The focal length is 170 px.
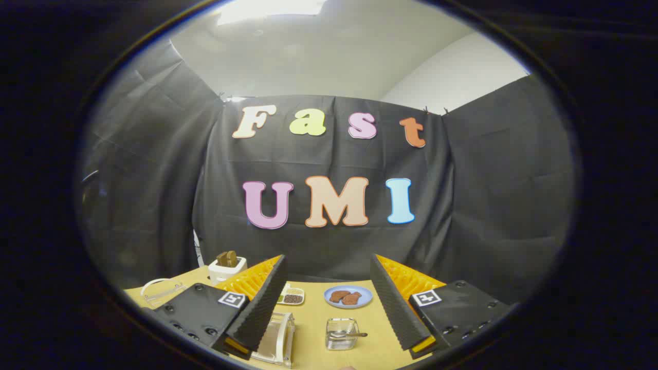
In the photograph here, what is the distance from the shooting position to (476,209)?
719mm

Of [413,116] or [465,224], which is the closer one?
[465,224]

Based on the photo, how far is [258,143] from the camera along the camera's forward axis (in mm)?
1007

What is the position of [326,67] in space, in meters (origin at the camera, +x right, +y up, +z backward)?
(-0.074, 1.927, -1.663)

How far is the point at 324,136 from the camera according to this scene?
102.8 cm

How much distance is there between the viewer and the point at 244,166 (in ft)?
3.173

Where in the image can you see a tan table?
[313, 349]

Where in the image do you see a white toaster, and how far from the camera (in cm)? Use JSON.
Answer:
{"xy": [225, 271], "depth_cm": 44.2}

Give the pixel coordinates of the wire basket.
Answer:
(342, 334)

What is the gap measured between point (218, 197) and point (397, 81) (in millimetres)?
2792

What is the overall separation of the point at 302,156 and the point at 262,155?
26.5 centimetres

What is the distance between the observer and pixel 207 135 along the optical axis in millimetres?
946

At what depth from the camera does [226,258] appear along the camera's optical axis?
53.1cm

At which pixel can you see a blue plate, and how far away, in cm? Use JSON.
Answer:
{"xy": [348, 296], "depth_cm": 56.6}

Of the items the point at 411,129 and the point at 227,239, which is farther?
the point at 411,129

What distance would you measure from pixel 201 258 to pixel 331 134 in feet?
4.277

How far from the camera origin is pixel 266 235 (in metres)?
0.882

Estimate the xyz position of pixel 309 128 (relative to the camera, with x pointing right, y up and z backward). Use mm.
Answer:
(-149, 481, -1039)

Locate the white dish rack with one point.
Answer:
[277,338]

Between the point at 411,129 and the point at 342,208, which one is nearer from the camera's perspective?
the point at 342,208

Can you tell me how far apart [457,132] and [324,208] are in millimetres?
1131

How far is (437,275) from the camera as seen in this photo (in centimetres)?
81.8
